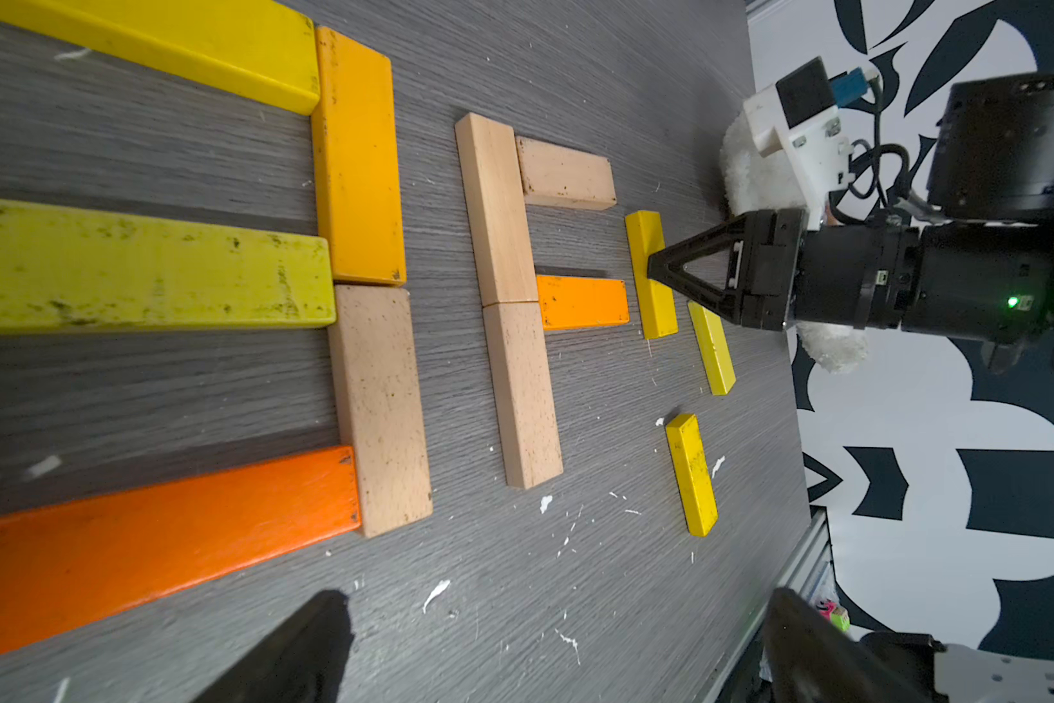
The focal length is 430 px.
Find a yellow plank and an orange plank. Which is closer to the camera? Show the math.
Yellow plank: pixel (351, 119), depth ≈ 16.9 cm
Orange plank: pixel (47, 570), depth ≈ 10.5 cm
Compare the depths: 10.5 < 16.9
Closer: orange plank
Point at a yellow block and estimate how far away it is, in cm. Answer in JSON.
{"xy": [85, 278], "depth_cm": 11.3}
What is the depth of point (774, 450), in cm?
54.0
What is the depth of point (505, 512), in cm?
22.7
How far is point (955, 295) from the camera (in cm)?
22.3
